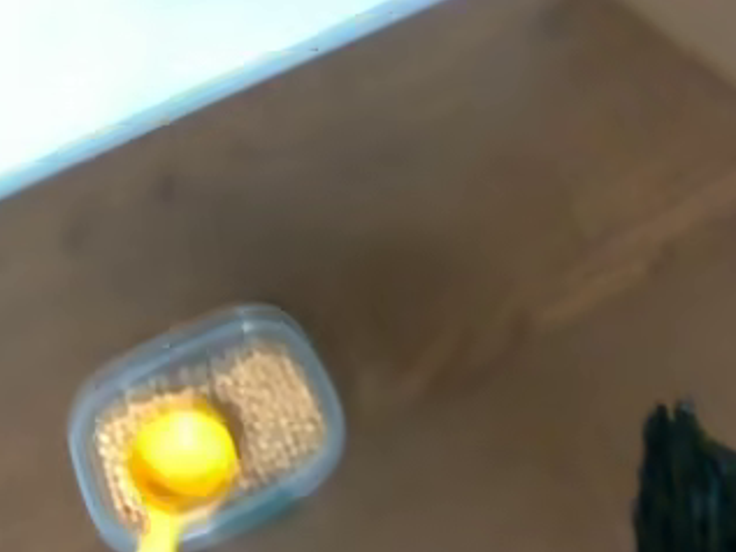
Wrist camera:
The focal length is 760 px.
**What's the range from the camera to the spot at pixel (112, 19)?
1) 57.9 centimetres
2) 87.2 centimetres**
1)

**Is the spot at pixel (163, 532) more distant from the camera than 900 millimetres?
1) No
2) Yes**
1)

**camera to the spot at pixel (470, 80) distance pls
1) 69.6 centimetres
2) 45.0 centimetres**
1)

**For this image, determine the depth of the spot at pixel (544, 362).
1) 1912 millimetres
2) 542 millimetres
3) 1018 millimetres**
2)

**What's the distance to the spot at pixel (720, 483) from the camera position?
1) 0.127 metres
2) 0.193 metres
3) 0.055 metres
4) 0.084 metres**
4)

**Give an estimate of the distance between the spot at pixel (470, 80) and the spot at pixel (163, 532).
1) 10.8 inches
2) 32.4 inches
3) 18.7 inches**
3)

